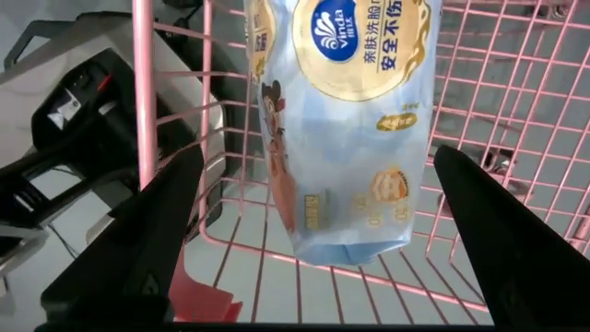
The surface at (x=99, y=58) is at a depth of 65.8 cm.
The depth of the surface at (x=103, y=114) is 71.2 cm.
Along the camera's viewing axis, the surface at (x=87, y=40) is 64.2 cm out.
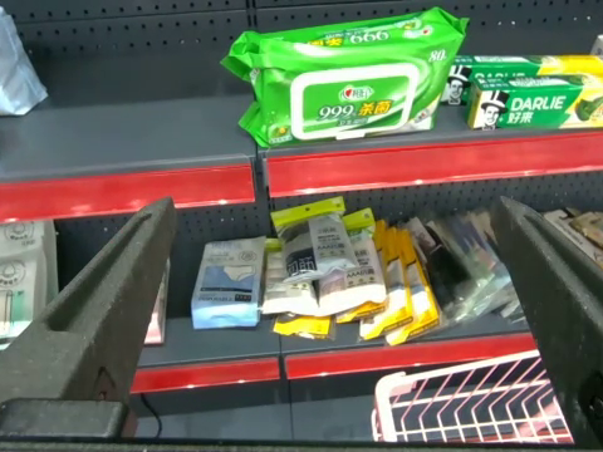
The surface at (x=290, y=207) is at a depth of 83.4 cm.
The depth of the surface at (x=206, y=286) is 74.5 cm.
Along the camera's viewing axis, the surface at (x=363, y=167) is 40.6 cm out.
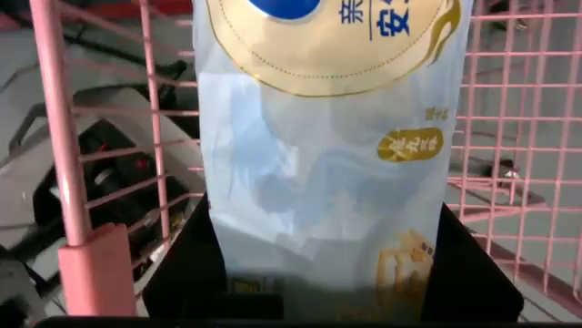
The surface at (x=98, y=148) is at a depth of 70.3 cm.
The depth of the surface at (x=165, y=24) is 83.4 cm.
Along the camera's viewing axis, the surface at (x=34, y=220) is 78.0 cm out.
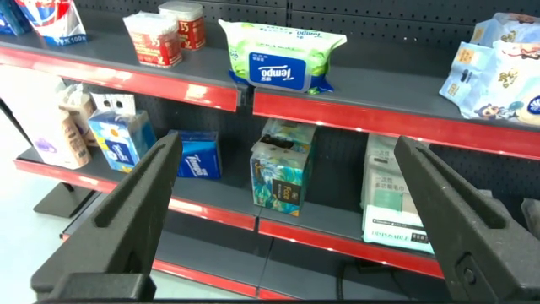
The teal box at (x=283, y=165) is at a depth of 64.8 cm.
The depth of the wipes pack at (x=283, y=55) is 43.9 cm.
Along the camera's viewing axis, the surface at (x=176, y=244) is 108.6 cm out.
